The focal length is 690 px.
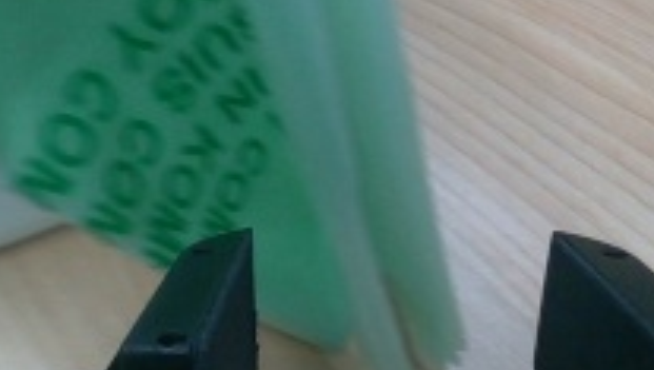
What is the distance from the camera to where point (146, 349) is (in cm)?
6.9

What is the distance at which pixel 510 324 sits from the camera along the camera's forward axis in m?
0.154

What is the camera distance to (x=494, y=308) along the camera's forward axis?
0.157 metres

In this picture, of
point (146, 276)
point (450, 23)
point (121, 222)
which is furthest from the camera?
point (450, 23)

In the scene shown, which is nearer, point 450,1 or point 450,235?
point 450,235

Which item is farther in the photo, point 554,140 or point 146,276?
point 554,140

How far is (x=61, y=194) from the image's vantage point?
5.41 inches

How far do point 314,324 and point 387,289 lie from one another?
0.066 feet

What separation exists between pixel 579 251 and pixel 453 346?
0.064 metres

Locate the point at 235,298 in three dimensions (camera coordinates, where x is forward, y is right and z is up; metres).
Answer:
(0.087, -0.012, -0.015)

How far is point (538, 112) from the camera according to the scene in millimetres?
194

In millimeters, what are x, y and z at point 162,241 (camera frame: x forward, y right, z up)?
(132, -32, -11)

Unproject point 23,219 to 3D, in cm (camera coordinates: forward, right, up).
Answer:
(16.4, -7.3, -0.9)

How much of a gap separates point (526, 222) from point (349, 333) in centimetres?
5.5

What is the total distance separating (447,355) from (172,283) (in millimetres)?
83

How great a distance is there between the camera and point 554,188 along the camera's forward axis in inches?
7.00

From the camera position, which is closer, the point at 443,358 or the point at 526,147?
the point at 443,358

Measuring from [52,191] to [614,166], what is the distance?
138 millimetres

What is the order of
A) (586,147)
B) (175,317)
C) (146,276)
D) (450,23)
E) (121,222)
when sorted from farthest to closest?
1. (450,23)
2. (586,147)
3. (146,276)
4. (121,222)
5. (175,317)

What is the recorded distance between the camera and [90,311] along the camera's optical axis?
0.158 m

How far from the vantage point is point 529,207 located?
0.572ft

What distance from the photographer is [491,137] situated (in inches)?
7.43

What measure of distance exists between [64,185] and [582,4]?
0.166 meters
